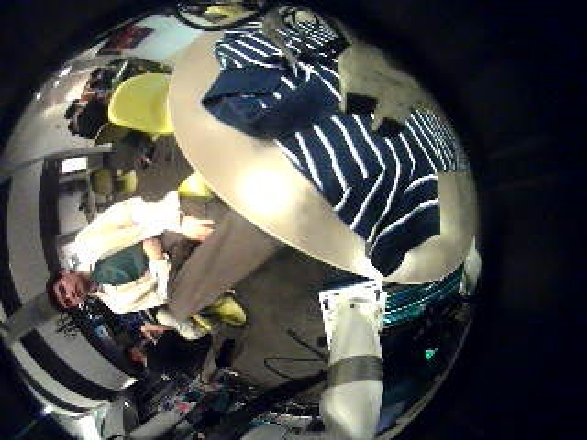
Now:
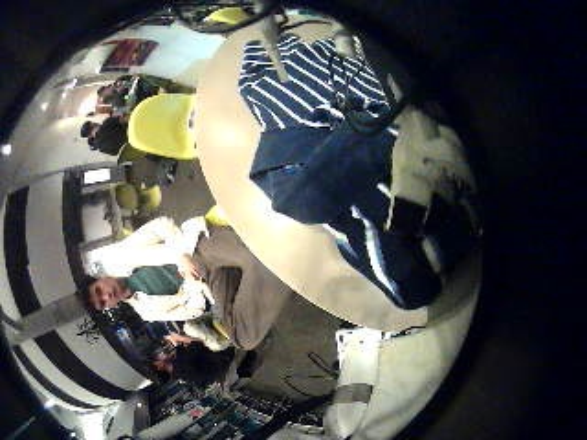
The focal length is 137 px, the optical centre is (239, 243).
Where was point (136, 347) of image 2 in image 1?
[117, 344]
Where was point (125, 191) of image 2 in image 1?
[100, 176]
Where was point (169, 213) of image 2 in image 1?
[142, 196]
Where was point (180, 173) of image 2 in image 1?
[158, 156]
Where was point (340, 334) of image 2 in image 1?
[324, 297]
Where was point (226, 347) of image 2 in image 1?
[203, 335]
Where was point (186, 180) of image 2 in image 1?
[163, 163]
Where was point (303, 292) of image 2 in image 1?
[271, 230]
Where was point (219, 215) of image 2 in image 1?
[190, 187]
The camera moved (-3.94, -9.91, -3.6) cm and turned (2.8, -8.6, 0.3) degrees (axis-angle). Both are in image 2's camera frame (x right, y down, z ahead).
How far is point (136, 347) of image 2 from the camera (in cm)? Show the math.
Same point in image 1: (117, 344)
Lens distortion: too large to triangulate
Depth by eye ≈ 410.7 cm
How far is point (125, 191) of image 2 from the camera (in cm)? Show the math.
Same point in image 1: (100, 176)
Lens distortion: too large to triangulate
Depth by eye ≈ 172.5 cm
